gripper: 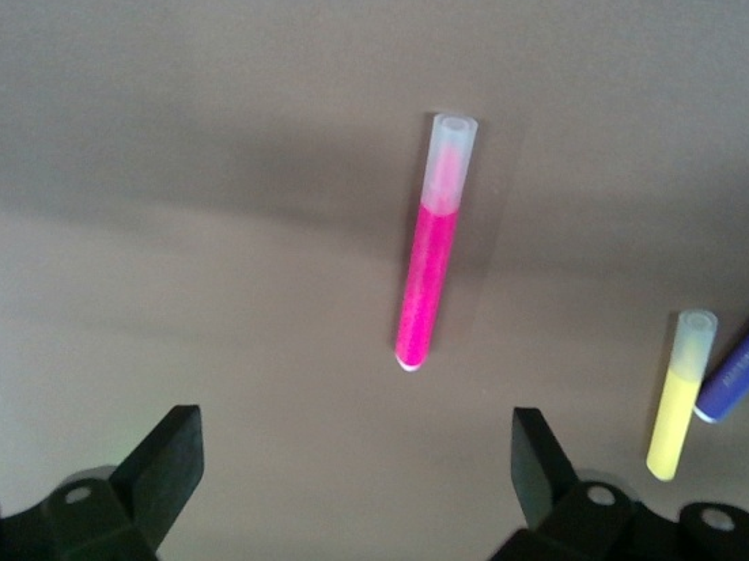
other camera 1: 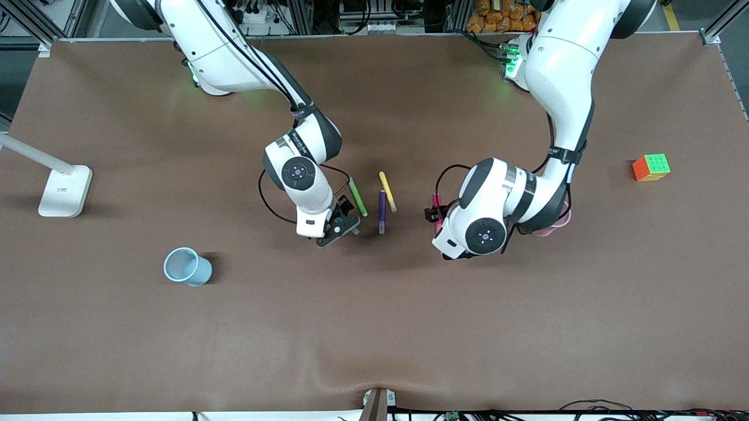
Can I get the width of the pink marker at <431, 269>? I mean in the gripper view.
approximately 0.6 inches
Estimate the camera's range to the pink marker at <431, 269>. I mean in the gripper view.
approximately 8.8 inches
